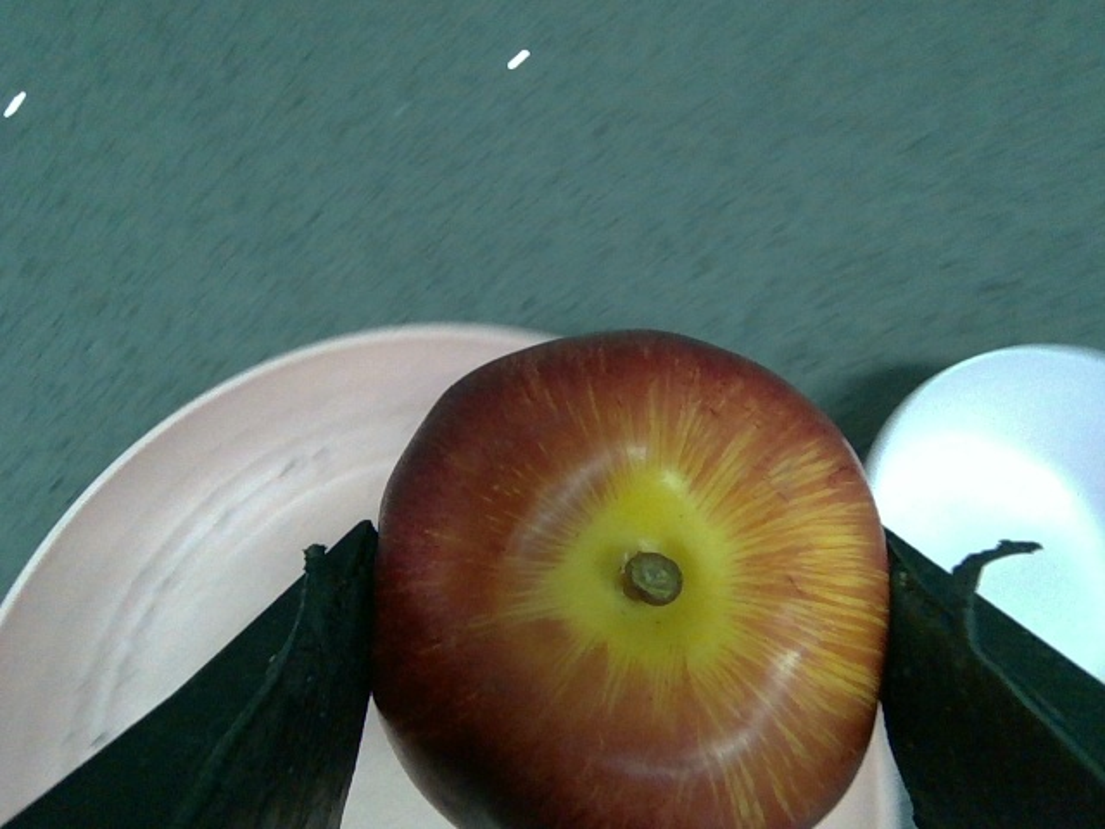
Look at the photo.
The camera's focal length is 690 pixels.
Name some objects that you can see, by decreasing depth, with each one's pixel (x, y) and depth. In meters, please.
white cup: [1009, 442], 0.212 m
pink plate: [195, 529], 0.183 m

